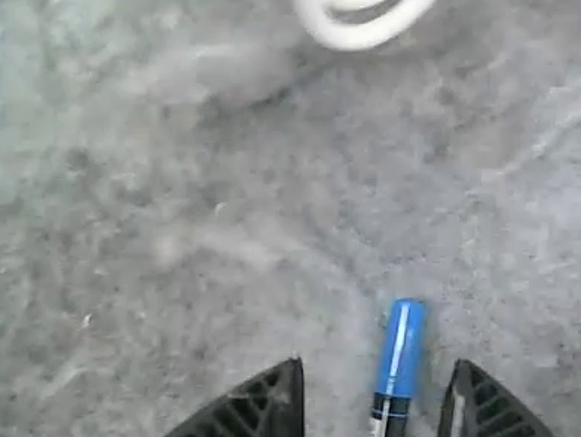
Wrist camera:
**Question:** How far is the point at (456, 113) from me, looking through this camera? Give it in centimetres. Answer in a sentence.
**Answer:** The distance between the camera and the point at (456, 113) comes out to 18.9 cm.

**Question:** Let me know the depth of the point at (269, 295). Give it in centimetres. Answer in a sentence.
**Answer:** The depth at the point at (269, 295) is 18.4 cm.

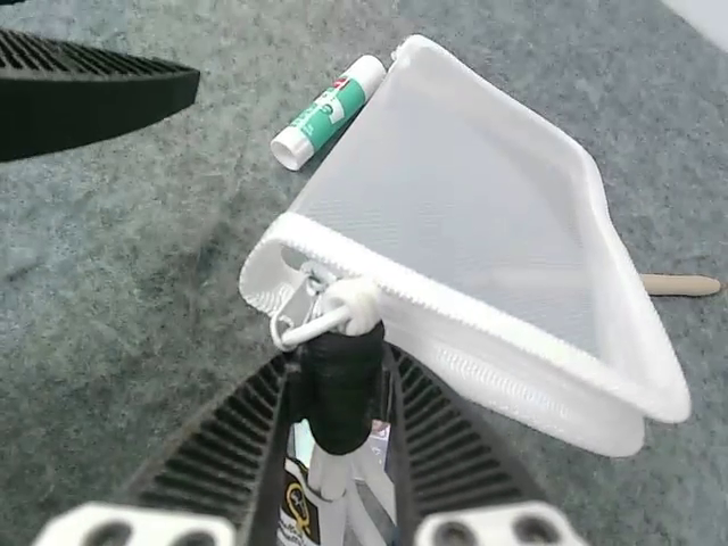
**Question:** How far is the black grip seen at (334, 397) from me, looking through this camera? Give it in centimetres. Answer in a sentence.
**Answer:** The distance between the camera and the black grip seen at (334, 397) comes out to 12.3 cm.

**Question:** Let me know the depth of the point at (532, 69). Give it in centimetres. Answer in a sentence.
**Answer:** The depth at the point at (532, 69) is 41.7 cm.

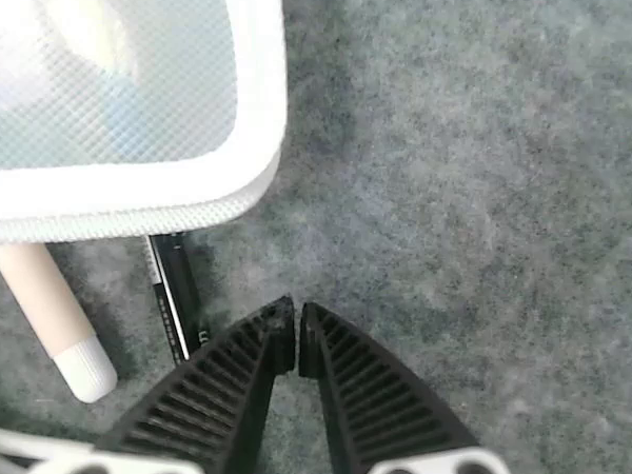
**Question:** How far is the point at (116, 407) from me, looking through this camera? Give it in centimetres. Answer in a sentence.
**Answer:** The distance between the camera and the point at (116, 407) comes out to 13.5 cm.

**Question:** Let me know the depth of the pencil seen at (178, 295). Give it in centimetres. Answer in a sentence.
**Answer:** The depth at the pencil seen at (178, 295) is 13.1 cm.

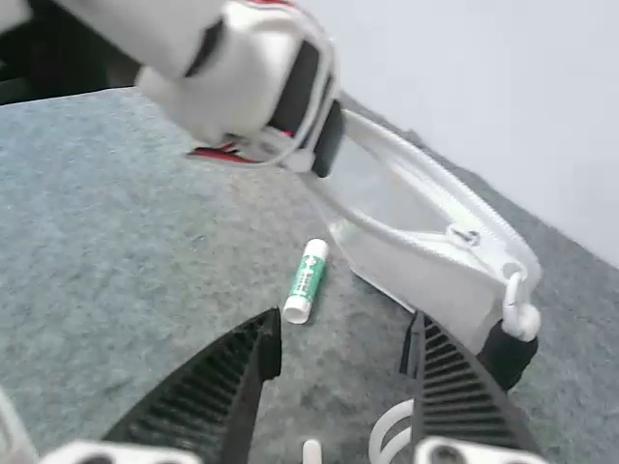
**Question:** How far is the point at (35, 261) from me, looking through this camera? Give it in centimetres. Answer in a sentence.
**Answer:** The distance between the camera and the point at (35, 261) comes out to 35.9 cm.

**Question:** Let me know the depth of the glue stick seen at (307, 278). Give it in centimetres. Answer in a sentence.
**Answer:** The depth at the glue stick seen at (307, 278) is 36.5 cm.

